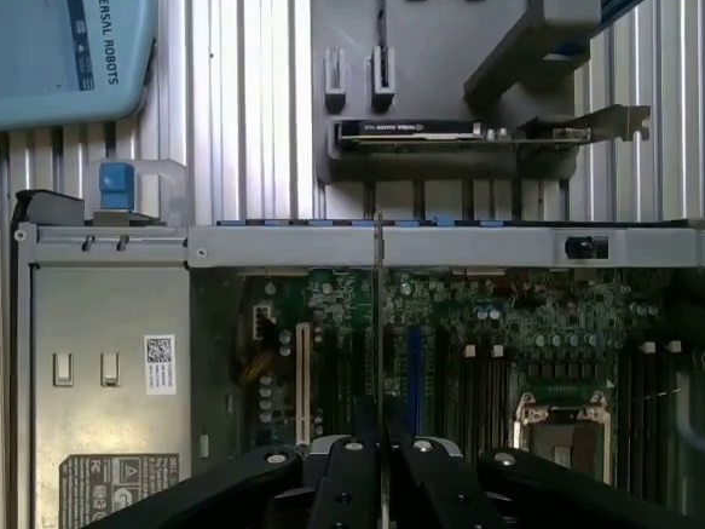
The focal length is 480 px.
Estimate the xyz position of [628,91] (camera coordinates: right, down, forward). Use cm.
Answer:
(22.7, -14.3, 39.4)

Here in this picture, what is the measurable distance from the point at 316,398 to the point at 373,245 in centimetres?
18.7

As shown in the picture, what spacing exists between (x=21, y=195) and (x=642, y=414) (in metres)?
0.429

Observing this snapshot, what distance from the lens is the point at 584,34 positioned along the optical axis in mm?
248

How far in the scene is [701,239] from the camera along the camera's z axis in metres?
0.231

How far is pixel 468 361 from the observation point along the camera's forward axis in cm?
35.7

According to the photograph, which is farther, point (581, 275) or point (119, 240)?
point (581, 275)

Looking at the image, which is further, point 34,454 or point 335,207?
point 335,207

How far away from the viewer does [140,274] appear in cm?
19.9

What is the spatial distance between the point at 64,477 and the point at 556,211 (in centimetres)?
37.0

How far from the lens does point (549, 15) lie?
0.776ft

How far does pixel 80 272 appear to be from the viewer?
0.646 ft

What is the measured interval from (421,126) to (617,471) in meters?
0.302

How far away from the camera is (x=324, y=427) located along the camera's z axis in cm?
35.1

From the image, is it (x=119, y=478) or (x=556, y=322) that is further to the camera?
(x=556, y=322)

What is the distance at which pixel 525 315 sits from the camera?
1.193ft

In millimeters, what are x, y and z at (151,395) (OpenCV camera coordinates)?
(-86, 56, 200)

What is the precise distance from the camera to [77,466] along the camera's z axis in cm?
19.8

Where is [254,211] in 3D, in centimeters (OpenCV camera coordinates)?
(-7.6, -4.1, 36.7)

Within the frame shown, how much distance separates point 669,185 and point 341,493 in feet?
1.376

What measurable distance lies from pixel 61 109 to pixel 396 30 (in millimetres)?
253
